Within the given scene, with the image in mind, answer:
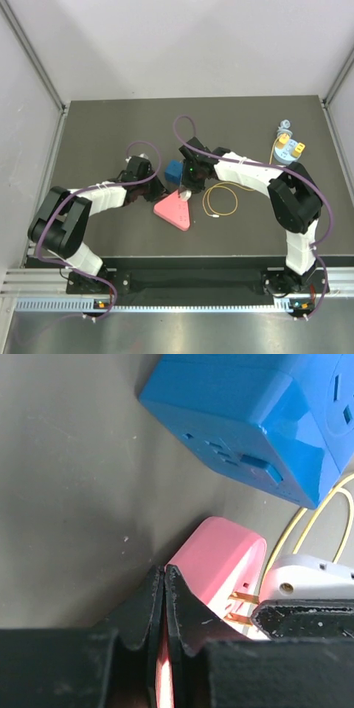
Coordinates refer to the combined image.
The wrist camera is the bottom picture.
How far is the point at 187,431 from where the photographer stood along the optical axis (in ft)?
0.41

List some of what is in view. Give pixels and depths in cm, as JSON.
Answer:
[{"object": "prongs", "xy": [240, 619], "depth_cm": 17.1}]

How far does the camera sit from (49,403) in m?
0.10

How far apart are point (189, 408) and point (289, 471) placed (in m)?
0.04

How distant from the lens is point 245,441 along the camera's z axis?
0.10 metres

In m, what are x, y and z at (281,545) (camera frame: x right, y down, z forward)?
(0.075, 0.010, 0.242)

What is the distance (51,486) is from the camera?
0.12 meters

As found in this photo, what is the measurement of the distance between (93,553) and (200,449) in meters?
0.06

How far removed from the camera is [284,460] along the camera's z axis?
98 millimetres

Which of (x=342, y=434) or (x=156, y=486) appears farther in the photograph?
(x=156, y=486)

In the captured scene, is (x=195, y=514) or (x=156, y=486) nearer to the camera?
(x=156, y=486)

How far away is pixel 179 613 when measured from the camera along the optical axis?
0.09m

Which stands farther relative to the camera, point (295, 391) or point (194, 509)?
point (194, 509)

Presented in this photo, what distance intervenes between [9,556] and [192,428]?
80 millimetres

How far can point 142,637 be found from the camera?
0.236 ft

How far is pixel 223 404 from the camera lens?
94 mm

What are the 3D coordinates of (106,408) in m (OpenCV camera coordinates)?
(-0.025, -0.044, 0.118)
